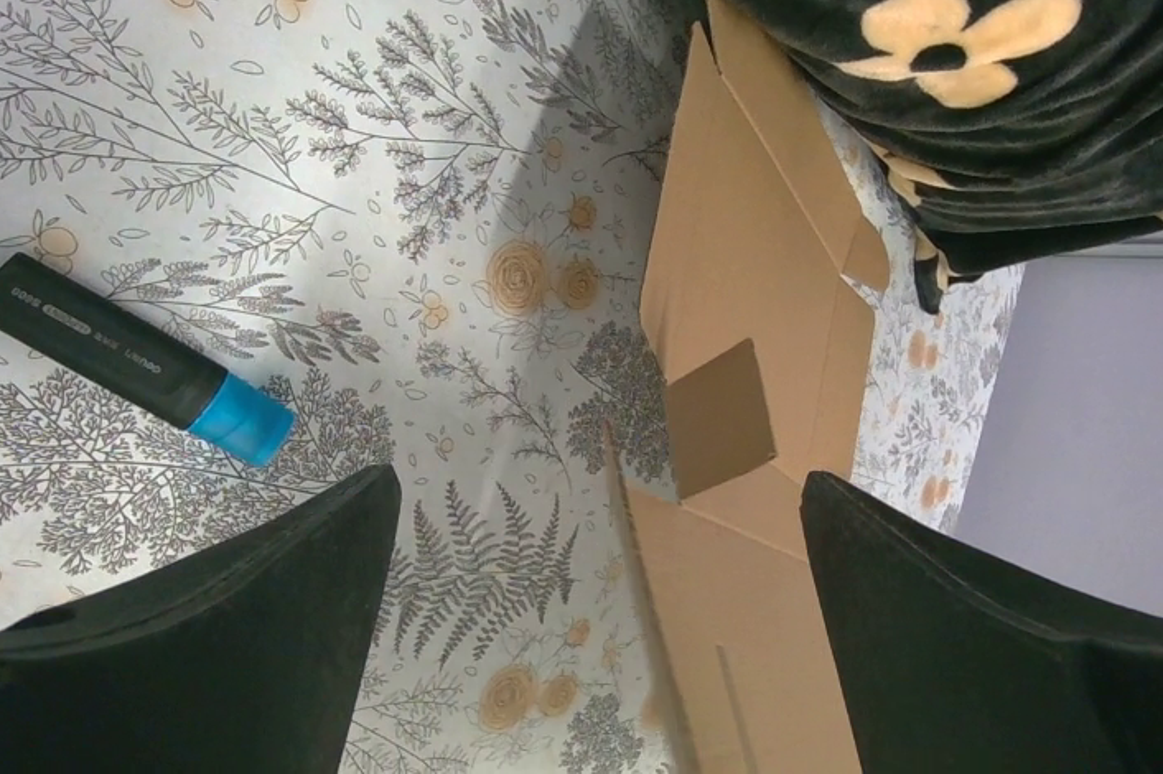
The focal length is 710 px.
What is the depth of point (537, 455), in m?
0.39
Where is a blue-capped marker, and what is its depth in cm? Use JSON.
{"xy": [35, 305], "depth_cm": 22.5}
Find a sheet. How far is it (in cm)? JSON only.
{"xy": [335, 168], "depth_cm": 29.6}
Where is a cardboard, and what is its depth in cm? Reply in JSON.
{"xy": [761, 149], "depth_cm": 42.5}
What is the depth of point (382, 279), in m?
0.32
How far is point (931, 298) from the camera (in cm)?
70.0
